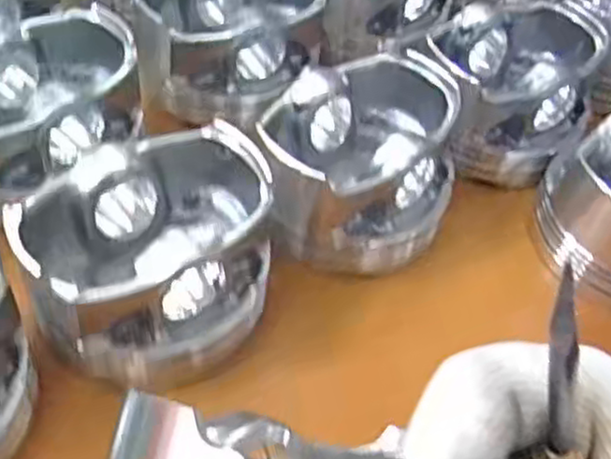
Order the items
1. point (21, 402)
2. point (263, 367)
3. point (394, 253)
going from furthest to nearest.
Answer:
point (394, 253), point (263, 367), point (21, 402)

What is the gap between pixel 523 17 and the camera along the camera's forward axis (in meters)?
0.332

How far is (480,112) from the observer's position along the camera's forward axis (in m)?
0.303

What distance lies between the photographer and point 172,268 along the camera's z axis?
0.226 metres

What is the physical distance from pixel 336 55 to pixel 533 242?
0.453ft

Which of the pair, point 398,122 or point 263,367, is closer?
point 263,367

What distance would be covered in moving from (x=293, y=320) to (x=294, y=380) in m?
0.021

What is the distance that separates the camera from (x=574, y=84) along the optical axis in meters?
0.305

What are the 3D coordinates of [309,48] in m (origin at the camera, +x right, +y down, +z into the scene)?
(0.002, -0.081, 0.334)

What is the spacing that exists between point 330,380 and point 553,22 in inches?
7.58

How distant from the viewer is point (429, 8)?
14.12 inches

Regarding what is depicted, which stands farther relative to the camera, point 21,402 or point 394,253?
point 394,253

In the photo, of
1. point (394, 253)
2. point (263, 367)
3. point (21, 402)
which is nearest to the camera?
point (21, 402)

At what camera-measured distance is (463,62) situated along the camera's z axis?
32.4 centimetres

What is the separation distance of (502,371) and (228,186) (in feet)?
0.466

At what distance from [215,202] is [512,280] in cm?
12.0

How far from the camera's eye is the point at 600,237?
27.5 cm

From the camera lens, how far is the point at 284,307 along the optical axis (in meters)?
0.273

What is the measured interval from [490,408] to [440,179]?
0.471 feet

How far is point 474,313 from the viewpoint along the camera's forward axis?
28.4 cm

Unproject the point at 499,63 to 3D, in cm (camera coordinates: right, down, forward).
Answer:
(8.7, -7.5, 33.3)

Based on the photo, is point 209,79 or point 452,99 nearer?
point 452,99

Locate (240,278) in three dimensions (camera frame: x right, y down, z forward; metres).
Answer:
(-0.022, 0.017, 0.258)
